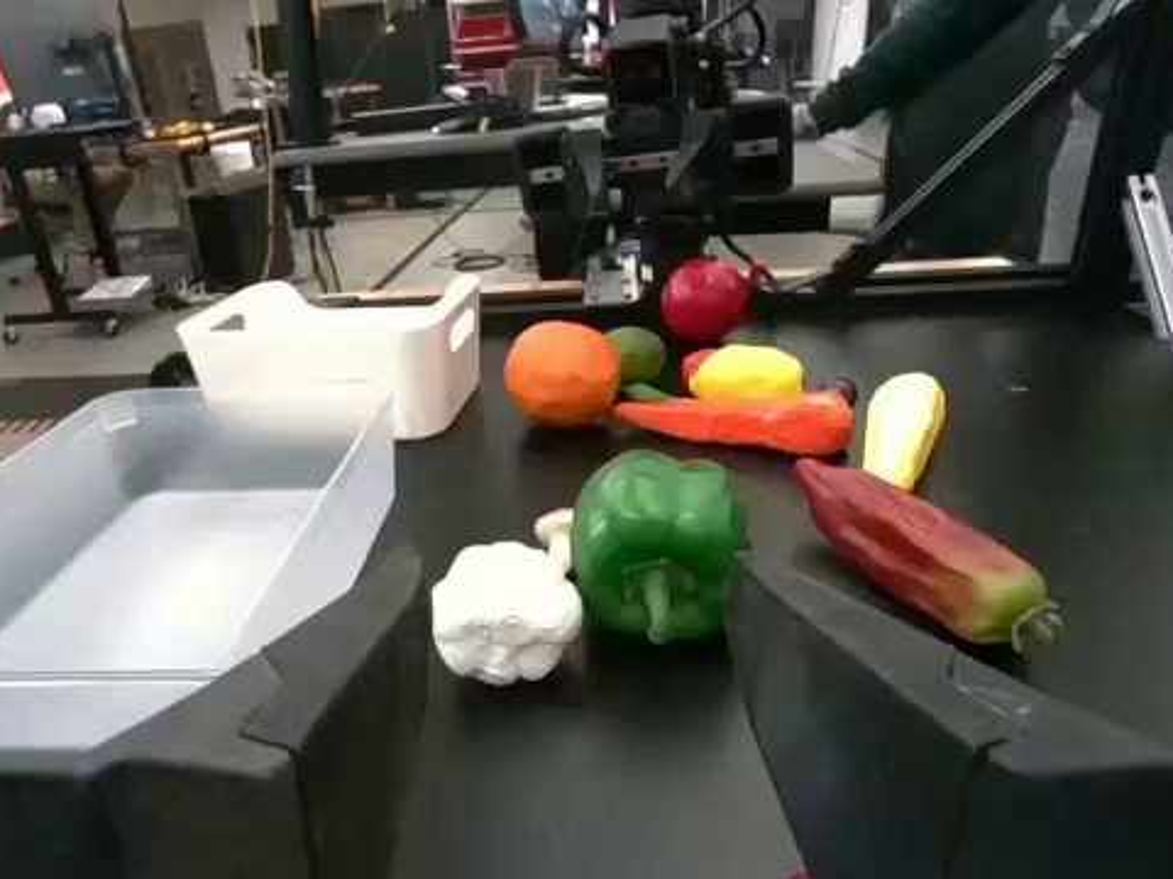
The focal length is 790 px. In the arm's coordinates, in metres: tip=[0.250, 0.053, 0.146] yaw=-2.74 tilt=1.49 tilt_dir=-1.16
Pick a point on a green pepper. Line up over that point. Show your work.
Green pepper: pixel (658, 540)
Spot straight below the gripper: below the image
Offset right in the image ≈ 0.036 m
Offset up in the image ≈ 0.169 m
Image right, in the arm's axes = (cos(yaw), sin(yaw)) = (cos(-2.74), sin(-2.74)) = (-0.920, -0.391)
Image up, in the arm's axes = (-sin(yaw), cos(yaw)) = (0.391, -0.920)
Move = offset right × image right + offset up × image up = 0.036 × (-0.920, -0.391) + 0.169 × (0.391, -0.920) = (0.033, -0.170) m
Goal = tip + move = (0.250, 0.053) + (0.033, -0.170) = (0.283, -0.117) m
Length of the move = √(0.033² + (-0.170)²) = 0.173 m
Lined up to begin with (within 0.02 m)? 0.173 ≥ 0.02, so no
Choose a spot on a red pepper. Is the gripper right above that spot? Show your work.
Red pepper: pixel (800, 426)
Spot straight below the gripper: below the image
Offset right in the image ≈ 0.146 m
Offset up in the image ≈ 0.336 m
Image right, in the arm's axes = (cos(yaw), sin(yaw)) = (cos(-2.74), sin(-2.74)) = (-0.920, -0.391)
Image up, in the arm's axes = (-sin(yaw), cos(yaw)) = (0.391, -0.920)
Move = offset right × image right + offset up × image up = 0.146 × (-0.920, -0.391) + 0.336 × (0.391, -0.920) = (-0.003, -0.366) m
Goal = tip + move = (0.250, 0.053) + (-0.003, -0.366) = (0.247, -0.313) m
Length of the move = √((-0.003)² + (-0.366)²) = 0.366 m
Lined up (within 0.02 m)? 0.366 ≥ 0.02, so no
